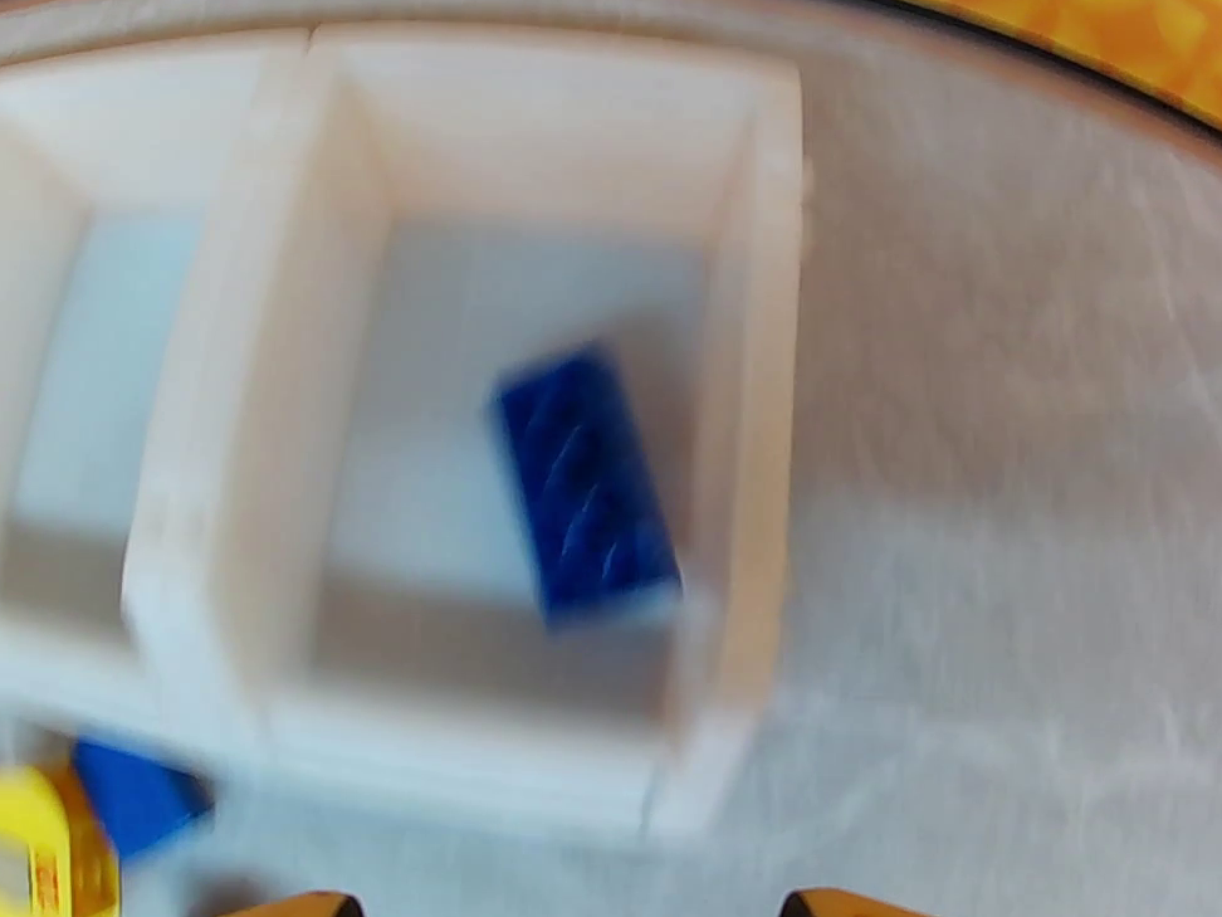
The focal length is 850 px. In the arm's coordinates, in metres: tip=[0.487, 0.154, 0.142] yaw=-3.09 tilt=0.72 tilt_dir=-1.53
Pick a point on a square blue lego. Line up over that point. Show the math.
Square blue lego: at (600, 542)
Going straight down, the gripper lands at: (559, 804)
Offset right in the image ≈ 0.011 m
Offset up in the image ≈ 0.063 m
Image right, in the arm's axes = (cos(yaw), sin(yaw)) = (cos(-3.09), sin(-3.09)) = (-0.999, -0.052)
Image up, in the arm's axes = (-sin(yaw), cos(yaw)) = (0.052, -0.999)
Move = offset right · image right + offset up · image up = 0.011 · (-0.999, -0.052) + 0.063 · (0.052, -0.999) = (-0.008, -0.064) m
Target = tip + move = (0.487, 0.154) + (-0.008, -0.064) = (0.479, 0.090) m
Length of the move = √((-0.008)² + (-0.064)²) = 0.064 m
Lined up before the move (within 0.02 m)? 0.064 ≥ 0.02, so no
